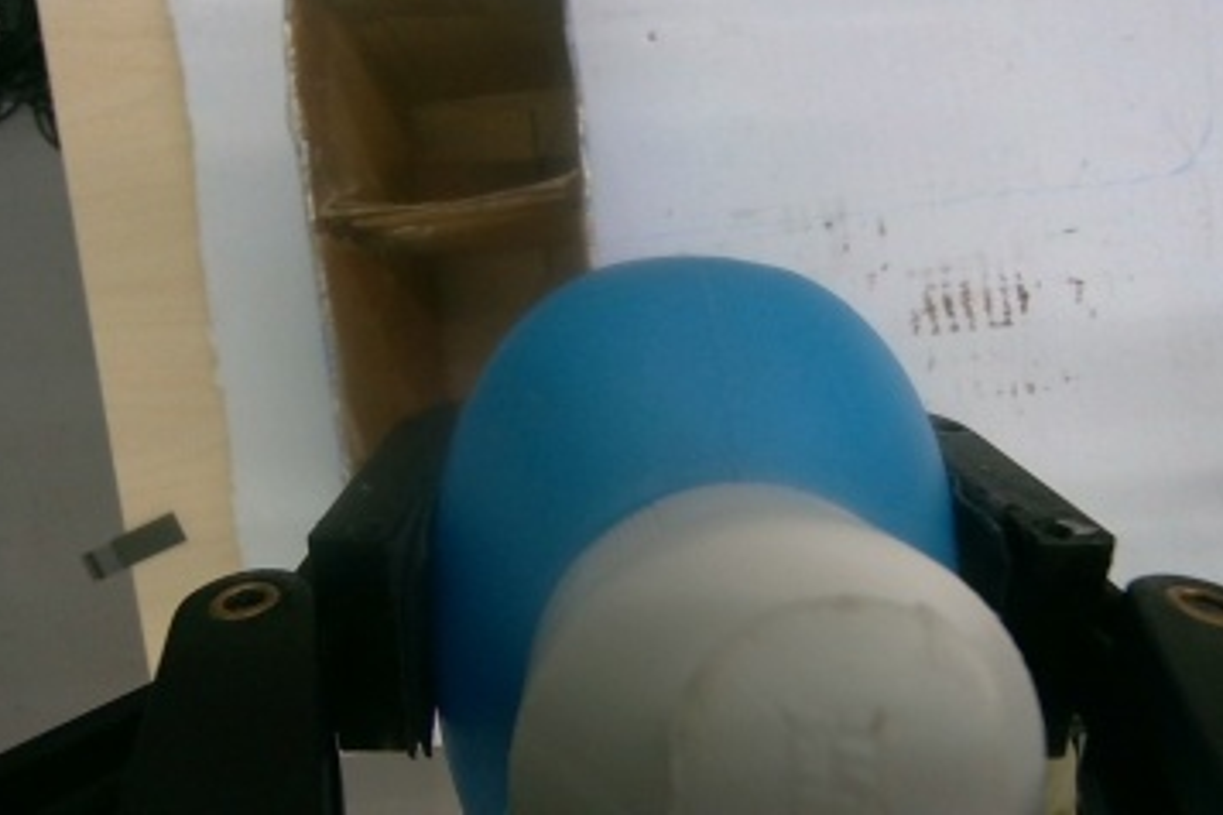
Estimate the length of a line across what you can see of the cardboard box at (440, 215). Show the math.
True size ≈ 10.2 cm
Endpoints: (312, 227), (582, 202)
Size in the image = √((582 - 312)² + (227 - 202)²) = 271 px
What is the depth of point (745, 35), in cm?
43.0
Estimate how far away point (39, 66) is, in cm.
104.9
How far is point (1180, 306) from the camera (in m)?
0.44
